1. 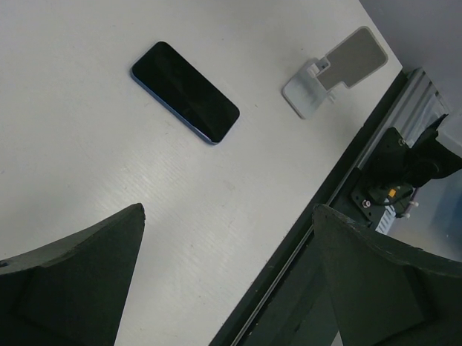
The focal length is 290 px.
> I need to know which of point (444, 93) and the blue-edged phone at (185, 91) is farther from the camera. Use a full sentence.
Of point (444, 93) and the blue-edged phone at (185, 91), the more remote from the camera is point (444, 93).
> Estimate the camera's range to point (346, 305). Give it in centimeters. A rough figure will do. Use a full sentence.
Relative to the camera, point (346, 305) sits at a depth of 11cm.
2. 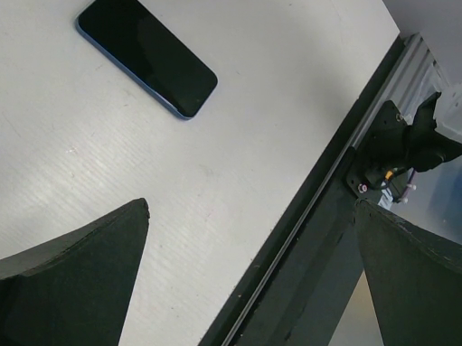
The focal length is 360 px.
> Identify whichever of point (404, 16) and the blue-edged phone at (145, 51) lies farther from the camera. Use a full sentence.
Looking at point (404, 16) and the blue-edged phone at (145, 51), the one further back is point (404, 16).
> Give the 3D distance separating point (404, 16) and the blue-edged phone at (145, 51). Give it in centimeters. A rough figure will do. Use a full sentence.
The distance from point (404, 16) to the blue-edged phone at (145, 51) is 57cm.
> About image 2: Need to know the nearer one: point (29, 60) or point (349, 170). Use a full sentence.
In the comparison between point (29, 60) and point (349, 170), the closer to the camera is point (29, 60).
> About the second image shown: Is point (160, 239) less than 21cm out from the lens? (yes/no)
no
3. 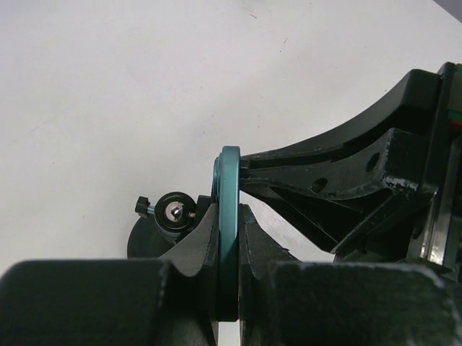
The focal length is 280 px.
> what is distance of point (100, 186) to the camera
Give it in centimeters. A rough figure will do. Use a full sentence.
The photo places point (100, 186) at a depth of 35cm.
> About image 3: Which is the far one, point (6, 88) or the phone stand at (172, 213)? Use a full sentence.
Looking at point (6, 88) and the phone stand at (172, 213), the one further back is point (6, 88).
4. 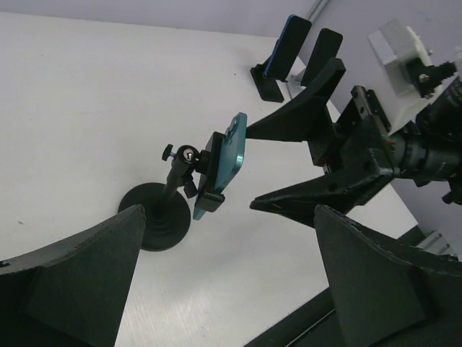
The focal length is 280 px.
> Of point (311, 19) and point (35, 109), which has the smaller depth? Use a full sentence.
Of the two, point (311, 19) and point (35, 109), the one nearest the camera is point (35, 109).
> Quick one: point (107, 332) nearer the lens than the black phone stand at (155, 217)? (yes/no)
yes
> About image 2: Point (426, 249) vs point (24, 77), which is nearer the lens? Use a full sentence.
Looking at point (426, 249) and point (24, 77), what sits nearer the lens is point (426, 249).
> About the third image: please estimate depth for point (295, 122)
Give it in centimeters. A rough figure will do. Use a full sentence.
Along the camera's viewing axis, point (295, 122) is 39cm out.
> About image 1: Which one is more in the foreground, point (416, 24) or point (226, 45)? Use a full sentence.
Between point (416, 24) and point (226, 45), the one closer to the camera is point (226, 45).
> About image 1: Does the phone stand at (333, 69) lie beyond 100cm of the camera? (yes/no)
no
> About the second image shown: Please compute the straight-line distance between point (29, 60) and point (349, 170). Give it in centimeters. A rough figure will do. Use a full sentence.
The direct distance between point (29, 60) and point (349, 170) works out to 42cm.
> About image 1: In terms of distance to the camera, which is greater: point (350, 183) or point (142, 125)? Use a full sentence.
Of the pair point (350, 183) and point (142, 125), the one farther out is point (350, 183).
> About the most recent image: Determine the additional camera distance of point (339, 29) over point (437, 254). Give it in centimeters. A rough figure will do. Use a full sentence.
The front-to-back separation from point (437, 254) back to point (339, 29) is 15cm.
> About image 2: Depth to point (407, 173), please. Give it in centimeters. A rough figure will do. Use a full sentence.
Measured from the camera, point (407, 173) is 61cm away.
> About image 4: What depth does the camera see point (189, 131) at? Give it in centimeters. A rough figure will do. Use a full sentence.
The z-distance from the camera to point (189, 131) is 56cm.
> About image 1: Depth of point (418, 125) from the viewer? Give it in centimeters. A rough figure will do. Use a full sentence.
Point (418, 125) sits 63cm from the camera.
